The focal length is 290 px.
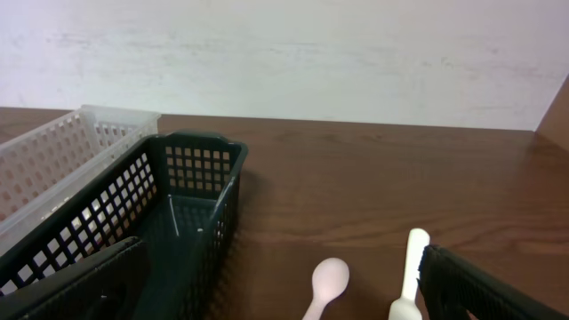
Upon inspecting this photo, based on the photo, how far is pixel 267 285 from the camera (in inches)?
10.82

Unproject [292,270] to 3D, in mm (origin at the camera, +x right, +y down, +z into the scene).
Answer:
(11, 113, 291)

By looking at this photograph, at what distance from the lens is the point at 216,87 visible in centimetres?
58.1

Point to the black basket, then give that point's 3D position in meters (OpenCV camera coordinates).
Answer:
(178, 204), at (-0.131, 0.058, 0.365)

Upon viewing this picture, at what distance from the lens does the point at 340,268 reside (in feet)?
0.944

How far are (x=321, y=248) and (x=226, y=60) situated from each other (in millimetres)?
400

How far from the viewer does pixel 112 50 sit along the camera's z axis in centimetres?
54.2

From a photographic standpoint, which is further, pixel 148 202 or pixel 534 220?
pixel 534 220

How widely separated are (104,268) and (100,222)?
8.91 inches

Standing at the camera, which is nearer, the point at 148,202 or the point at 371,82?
the point at 148,202

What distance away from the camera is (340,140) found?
547mm

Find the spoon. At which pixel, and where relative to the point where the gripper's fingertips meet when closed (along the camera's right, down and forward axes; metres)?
[329, 277], offset (0.046, 0.081, 0.185)

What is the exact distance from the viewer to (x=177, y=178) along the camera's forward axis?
0.365 meters

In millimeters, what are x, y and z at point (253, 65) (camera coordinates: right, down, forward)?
(-54, -181, 558)

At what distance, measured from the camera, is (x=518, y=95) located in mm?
588

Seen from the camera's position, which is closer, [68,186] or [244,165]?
[68,186]

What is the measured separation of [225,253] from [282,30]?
1.326 feet

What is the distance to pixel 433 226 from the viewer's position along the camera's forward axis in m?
0.355

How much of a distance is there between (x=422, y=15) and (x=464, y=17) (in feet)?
0.250
